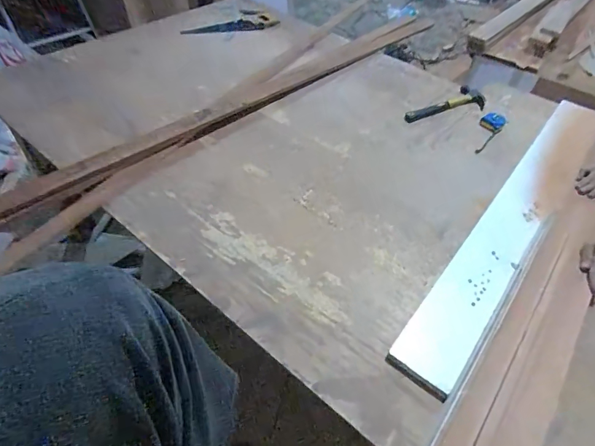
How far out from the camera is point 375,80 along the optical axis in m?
1.35

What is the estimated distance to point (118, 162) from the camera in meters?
1.00

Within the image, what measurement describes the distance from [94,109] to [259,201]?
836 millimetres

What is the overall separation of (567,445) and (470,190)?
63.2 cm

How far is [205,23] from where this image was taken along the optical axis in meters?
1.60

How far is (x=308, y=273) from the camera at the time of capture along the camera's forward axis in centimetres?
84.1

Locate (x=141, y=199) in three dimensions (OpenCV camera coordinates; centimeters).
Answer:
(-39.2, -6.0, 97.3)

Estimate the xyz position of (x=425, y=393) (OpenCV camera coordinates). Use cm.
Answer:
(22.9, 30.5, 65.7)

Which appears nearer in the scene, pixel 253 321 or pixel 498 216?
pixel 253 321

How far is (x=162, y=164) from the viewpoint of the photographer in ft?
3.49

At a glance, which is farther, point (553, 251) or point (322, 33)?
point (322, 33)

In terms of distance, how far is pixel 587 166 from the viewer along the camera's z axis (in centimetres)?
102.2

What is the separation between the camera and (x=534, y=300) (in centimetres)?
76.8

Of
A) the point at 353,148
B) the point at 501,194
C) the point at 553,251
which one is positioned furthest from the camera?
the point at 353,148

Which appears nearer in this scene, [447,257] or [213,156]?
[447,257]

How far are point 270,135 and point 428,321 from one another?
69.3 centimetres

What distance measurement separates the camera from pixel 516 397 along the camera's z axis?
2.074ft

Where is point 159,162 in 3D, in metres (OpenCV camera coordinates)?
(-0.378, -0.165, 1.063)

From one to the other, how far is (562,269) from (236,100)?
1113 millimetres

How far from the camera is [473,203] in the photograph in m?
0.99

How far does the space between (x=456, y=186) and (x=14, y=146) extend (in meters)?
2.23

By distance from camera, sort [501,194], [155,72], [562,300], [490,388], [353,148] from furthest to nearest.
[155,72] → [353,148] → [501,194] → [562,300] → [490,388]

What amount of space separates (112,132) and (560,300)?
57.20 inches
